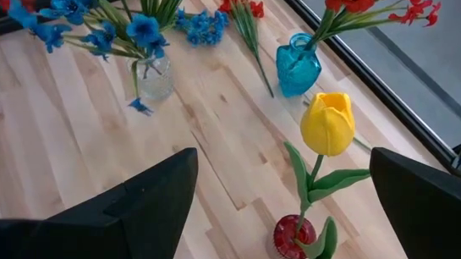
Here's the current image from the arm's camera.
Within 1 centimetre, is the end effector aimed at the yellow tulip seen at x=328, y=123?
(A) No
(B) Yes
A
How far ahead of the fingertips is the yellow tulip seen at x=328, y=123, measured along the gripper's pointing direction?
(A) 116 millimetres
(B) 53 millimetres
B
